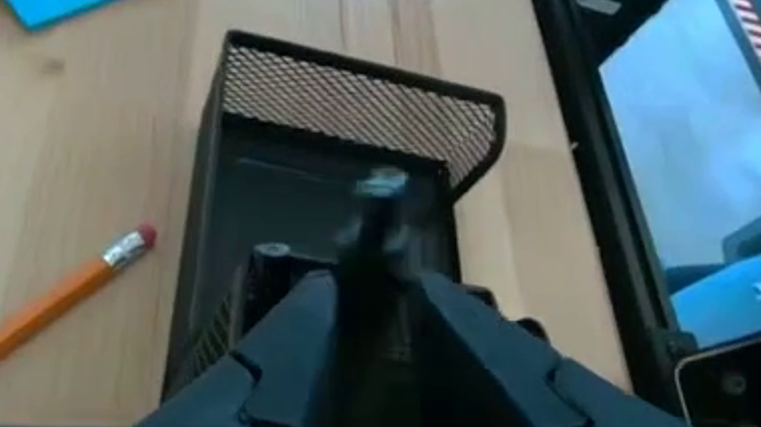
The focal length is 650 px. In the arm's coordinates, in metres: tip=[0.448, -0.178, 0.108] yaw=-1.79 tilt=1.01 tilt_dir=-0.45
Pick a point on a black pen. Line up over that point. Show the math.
Black pen: pixel (367, 233)
Going straight down, the gripper lands at: (358, 303)
Offset right in the image ≈ -0.004 m
Offset up in the image ≈ 0.005 m
Image right, in the arm's axes = (cos(yaw), sin(yaw)) = (cos(-1.79), sin(-1.79)) = (-0.217, -0.976)
Image up, in the arm's axes = (-sin(yaw), cos(yaw)) = (0.976, -0.217)
Move = offset right * image right + offset up * image up = -0.004 * (-0.217, -0.976) + 0.005 * (0.976, -0.217) = (0.006, 0.003) m
Goal = tip + move = (0.448, -0.178) + (0.006, 0.003) = (0.454, -0.175) m
Distance to move = sqrt(0.006^2 + 0.003^2) = 0.007 m
Lined up already (within 0.02 m)? 0.007 < 0.02, so yes
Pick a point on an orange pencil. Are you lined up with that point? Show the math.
Orange pencil: pixel (23, 323)
Going straight down, the gripper lands at: (358, 303)
Offset right in the image ≈ -0.060 m
Offset up in the image ≈ 0.031 m (measured parallel to the ground, though from here the point appears below the landing spot)
Image right, in the arm's axes = (cos(yaw), sin(yaw)) = (cos(-1.79), sin(-1.79)) = (-0.217, -0.976)
Image up, in the arm's axes = (-sin(yaw), cos(yaw)) = (0.976, -0.217)
Move = offset right * image right + offset up * image up = -0.060 * (-0.217, -0.976) + 0.031 * (0.976, -0.217) = (0.043, 0.052) m
Goal = tip + move = (0.448, -0.178) + (0.043, 0.052) = (0.491, -0.126) m
Distance to move = sqrt(0.043^2 + 0.052^2) = 0.067 m
Lined up (within 0.02 m)? 0.067 >= 0.02, so no
